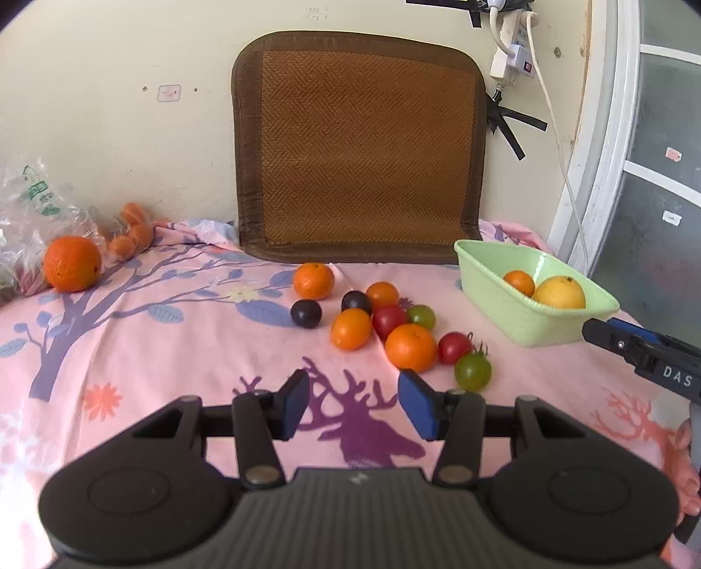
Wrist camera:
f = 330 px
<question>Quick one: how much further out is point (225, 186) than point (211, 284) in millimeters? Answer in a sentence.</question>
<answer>Point (225, 186) is 103 mm farther back.</answer>
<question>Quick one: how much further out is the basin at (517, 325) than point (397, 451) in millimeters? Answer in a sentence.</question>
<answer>The basin at (517, 325) is 105 mm farther back.</answer>
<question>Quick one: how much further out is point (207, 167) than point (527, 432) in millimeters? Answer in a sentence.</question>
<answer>Point (207, 167) is 321 mm farther back.</answer>
